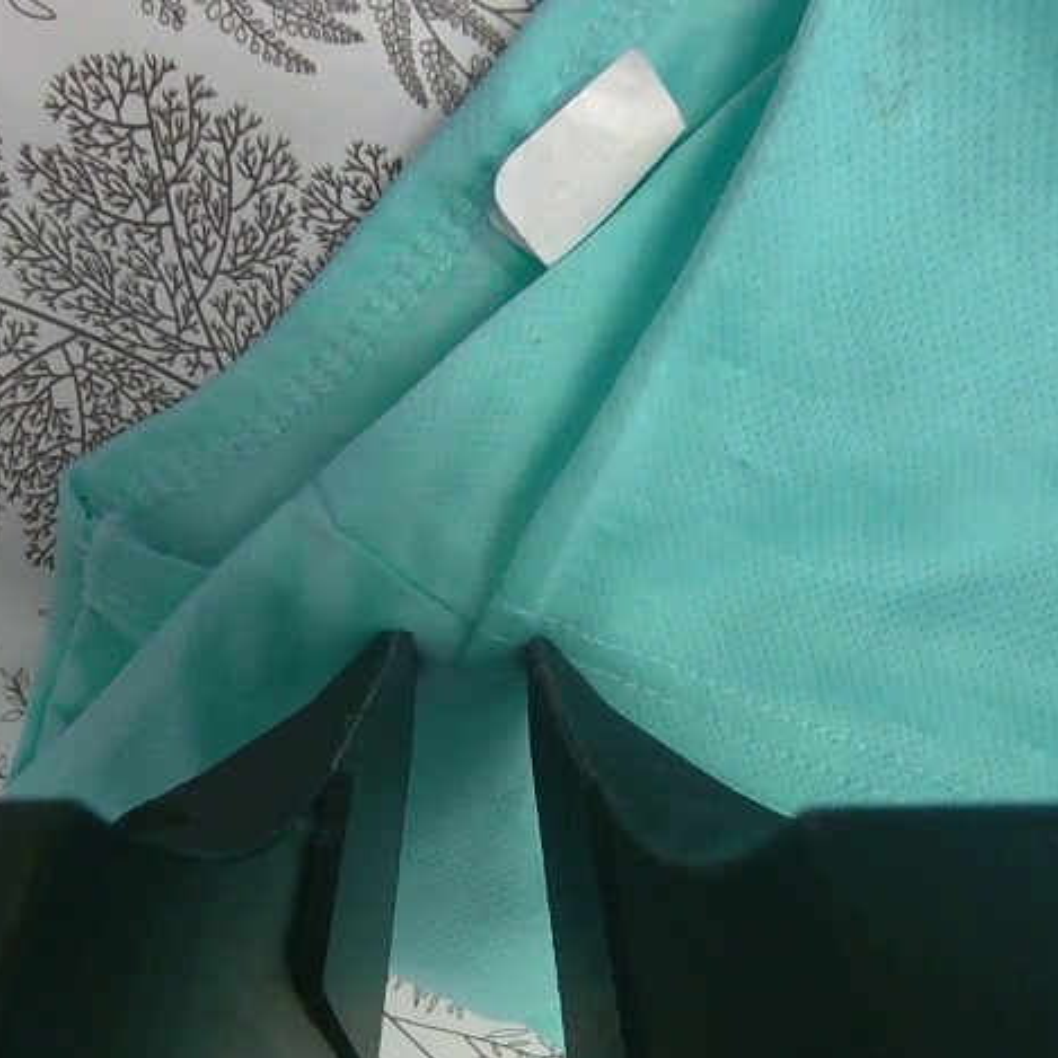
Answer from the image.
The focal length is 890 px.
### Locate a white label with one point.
x=576, y=159

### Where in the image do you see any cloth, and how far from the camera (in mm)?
x=851, y=407, 141 millimeters

